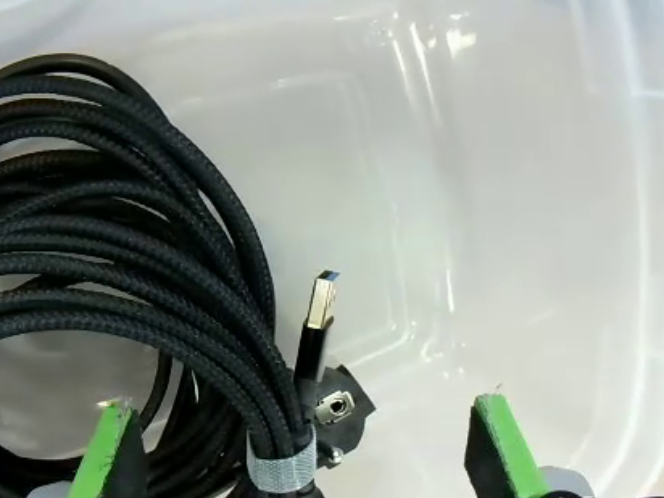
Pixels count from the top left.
[request] What's the camera's distance to the point at (582, 468), in centimetres?
[reply] around 18.6 cm
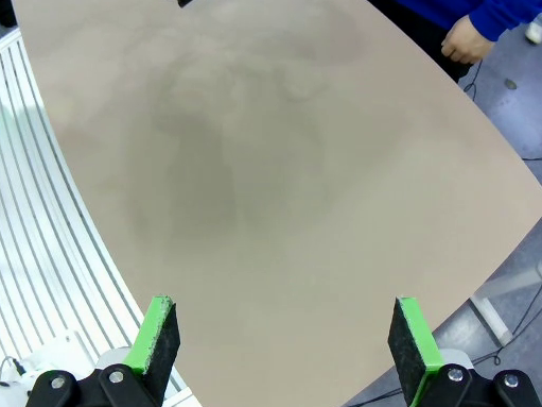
[request] What's the camera's distance to the point at (343, 252), in centimetres?
[reply] around 48.0 cm
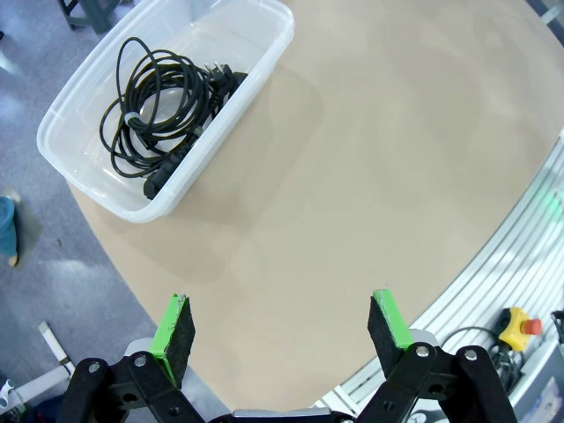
[request] What's the camera's distance to the point at (226, 23), in centimetres?
[reply] around 42.6 cm
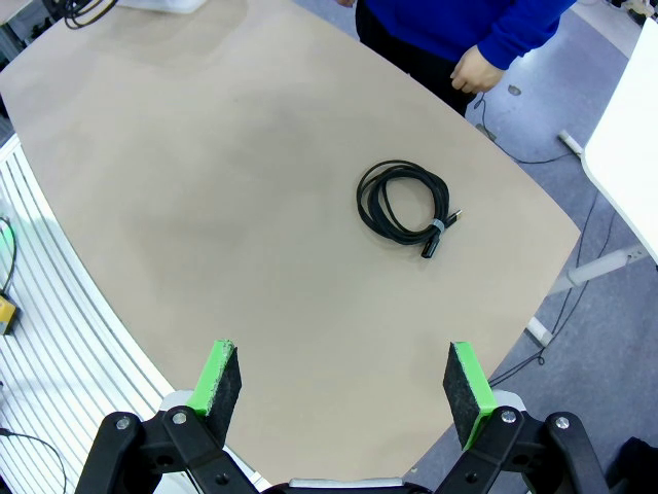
[request] What's the camera's distance to the point at (210, 192), in centimetres?
[reply] around 51.0 cm
